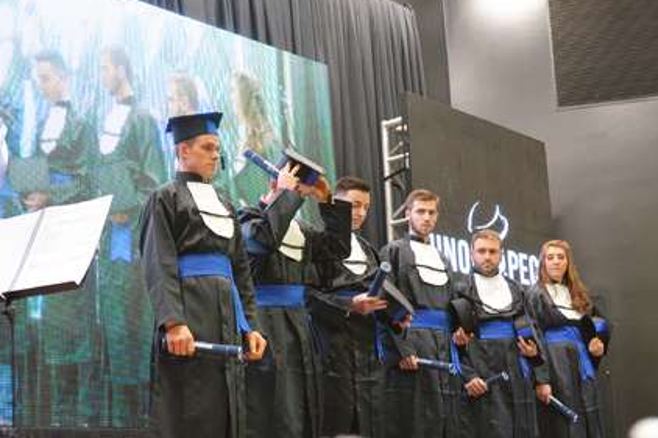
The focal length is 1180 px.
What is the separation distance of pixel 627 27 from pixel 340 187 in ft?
15.9

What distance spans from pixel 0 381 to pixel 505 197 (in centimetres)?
426

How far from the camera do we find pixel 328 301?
5217 mm

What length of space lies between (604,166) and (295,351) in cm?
520

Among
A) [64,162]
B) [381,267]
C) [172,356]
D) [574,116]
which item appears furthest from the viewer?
[574,116]

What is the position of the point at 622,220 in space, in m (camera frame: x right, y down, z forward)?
(2.28, 0.02, 9.31)

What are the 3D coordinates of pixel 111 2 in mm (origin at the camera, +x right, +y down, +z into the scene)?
(-1170, -1159, 6433)

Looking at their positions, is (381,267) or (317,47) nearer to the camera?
(381,267)

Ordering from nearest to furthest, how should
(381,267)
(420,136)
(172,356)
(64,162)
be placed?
(172,356) → (381,267) → (64,162) → (420,136)

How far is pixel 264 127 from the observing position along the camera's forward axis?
23.5ft

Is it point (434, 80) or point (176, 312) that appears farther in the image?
point (434, 80)

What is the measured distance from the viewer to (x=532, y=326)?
254 inches

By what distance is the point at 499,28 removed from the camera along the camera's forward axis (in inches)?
389

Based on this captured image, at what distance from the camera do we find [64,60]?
608 centimetres

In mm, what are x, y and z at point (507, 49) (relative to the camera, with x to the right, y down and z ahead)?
(1444, -1369, 9810)

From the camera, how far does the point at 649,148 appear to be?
9364mm

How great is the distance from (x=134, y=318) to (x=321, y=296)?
1264 millimetres

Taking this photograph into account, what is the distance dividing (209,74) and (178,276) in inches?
111

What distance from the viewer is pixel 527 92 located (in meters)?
9.71

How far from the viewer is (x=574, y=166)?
9.51m

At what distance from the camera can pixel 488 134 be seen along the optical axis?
8338mm

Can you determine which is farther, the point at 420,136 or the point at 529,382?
the point at 420,136

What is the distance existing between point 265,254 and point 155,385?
95 centimetres
